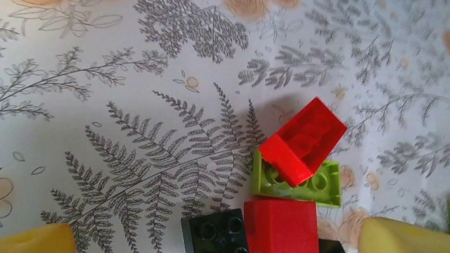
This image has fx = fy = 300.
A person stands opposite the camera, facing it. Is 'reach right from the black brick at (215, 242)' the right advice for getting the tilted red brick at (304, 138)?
No
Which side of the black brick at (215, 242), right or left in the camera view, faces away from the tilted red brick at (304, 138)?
Left
